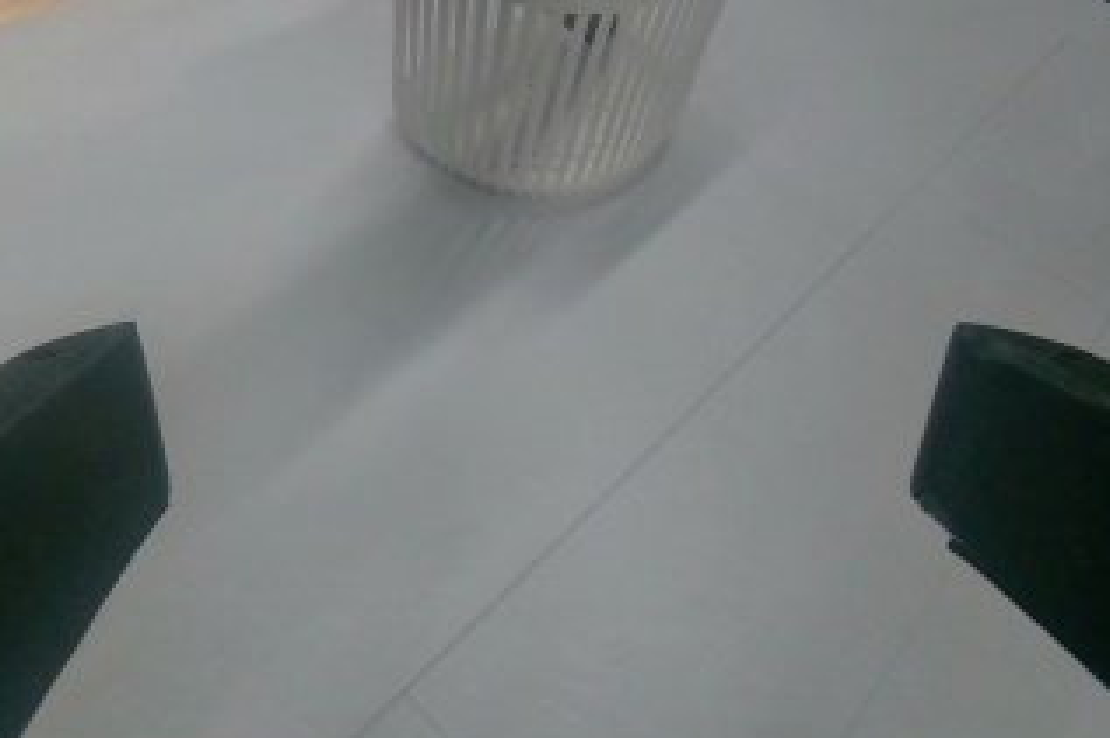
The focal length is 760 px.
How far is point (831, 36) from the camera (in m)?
0.379
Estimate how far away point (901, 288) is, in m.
0.296
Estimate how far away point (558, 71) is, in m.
0.234
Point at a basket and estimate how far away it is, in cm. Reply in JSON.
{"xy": [551, 89], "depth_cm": 24.1}
